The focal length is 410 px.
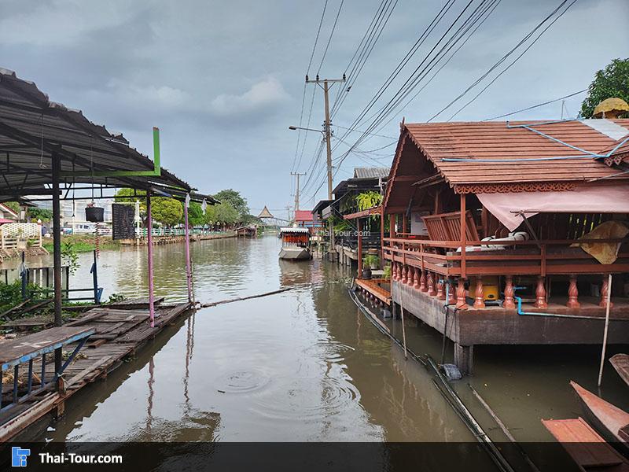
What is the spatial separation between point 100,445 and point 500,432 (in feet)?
15.4

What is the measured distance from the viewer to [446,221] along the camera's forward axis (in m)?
7.68

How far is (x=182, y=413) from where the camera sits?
5.65m

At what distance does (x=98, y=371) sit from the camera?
621 cm

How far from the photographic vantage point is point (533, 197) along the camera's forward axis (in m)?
6.07

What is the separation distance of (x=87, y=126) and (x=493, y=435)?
6.12 meters

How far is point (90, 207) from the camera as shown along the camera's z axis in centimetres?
887

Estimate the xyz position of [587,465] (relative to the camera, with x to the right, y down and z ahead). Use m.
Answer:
(2.35, 1.97, 3.48)

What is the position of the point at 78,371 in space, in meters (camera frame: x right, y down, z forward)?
(-3.55, 2.04, 6.09)

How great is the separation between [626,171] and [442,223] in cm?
297

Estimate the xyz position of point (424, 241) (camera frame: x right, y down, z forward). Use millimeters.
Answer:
(2078, 111, 7633)

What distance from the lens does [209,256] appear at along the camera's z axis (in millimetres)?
35844

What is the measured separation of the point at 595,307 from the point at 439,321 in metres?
2.28

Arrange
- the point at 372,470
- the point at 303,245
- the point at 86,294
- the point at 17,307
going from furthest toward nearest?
the point at 303,245 > the point at 86,294 > the point at 17,307 > the point at 372,470

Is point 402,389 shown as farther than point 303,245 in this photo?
No

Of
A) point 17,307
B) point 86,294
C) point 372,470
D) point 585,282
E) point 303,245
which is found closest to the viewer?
point 372,470

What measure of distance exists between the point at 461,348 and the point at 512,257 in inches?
62.6

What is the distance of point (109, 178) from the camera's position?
8.92 meters

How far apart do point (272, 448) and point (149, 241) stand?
6305 millimetres

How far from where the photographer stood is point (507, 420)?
5.07m

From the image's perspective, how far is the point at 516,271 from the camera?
20.3ft

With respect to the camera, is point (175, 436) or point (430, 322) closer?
point (175, 436)

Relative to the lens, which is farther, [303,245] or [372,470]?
[303,245]
